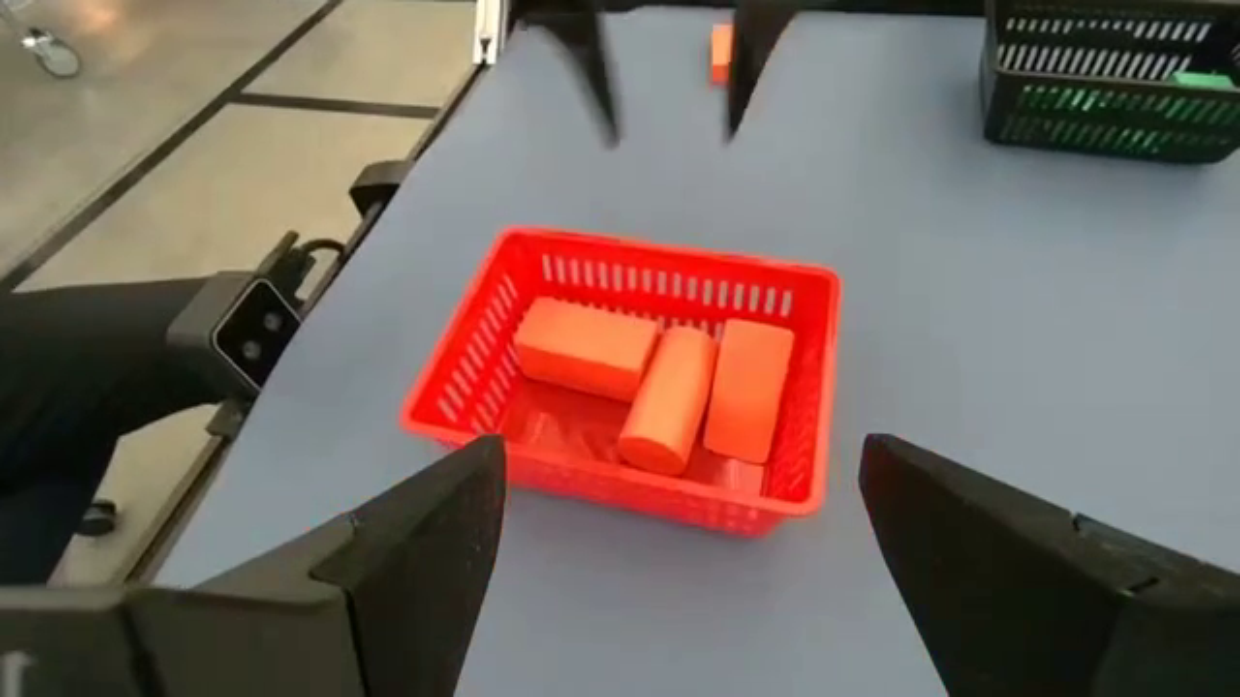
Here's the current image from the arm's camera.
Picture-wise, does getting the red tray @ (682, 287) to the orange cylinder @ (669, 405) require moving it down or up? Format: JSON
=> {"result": "down"}
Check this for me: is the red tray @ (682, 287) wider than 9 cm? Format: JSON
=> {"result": true}
